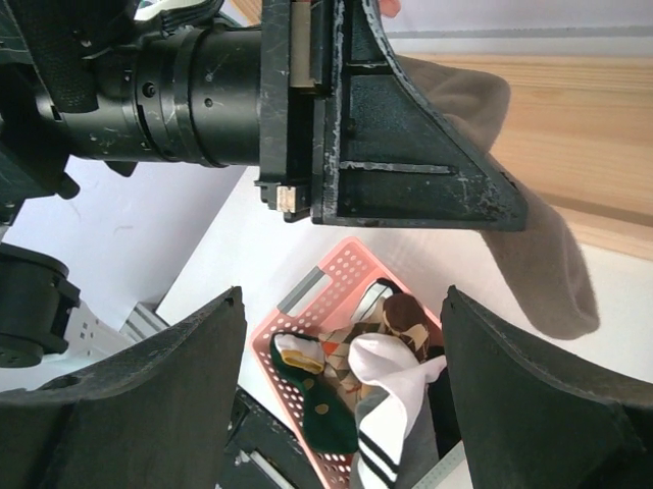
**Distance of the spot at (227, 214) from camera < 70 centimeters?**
no

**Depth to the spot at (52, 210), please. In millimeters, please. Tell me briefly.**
The spot at (52, 210) has a depth from the camera of 779 millimeters.

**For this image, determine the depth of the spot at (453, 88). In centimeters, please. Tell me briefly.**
From the lens, the spot at (453, 88) is about 20.0 centimeters away.

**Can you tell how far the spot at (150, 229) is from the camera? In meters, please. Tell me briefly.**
In this image, the depth of the spot at (150, 229) is roughly 0.910 meters.

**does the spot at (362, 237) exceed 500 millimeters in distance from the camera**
yes

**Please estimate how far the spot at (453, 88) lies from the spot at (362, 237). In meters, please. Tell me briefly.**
The 3D distance between the spot at (453, 88) and the spot at (362, 237) comes to 0.497 meters.

